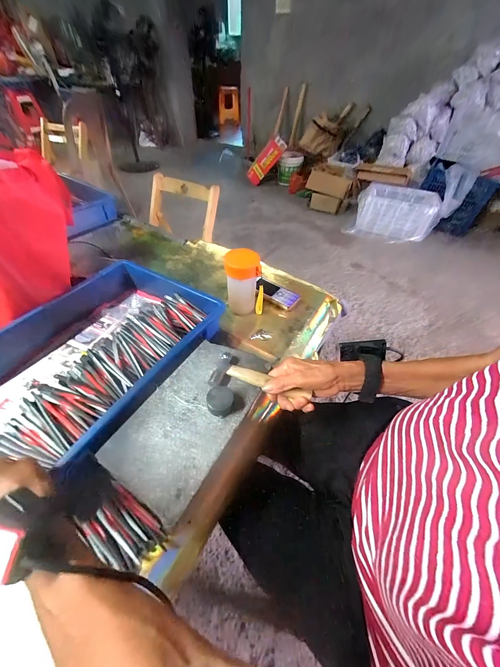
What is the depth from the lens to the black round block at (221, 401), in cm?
35.9
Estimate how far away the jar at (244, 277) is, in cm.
54.3
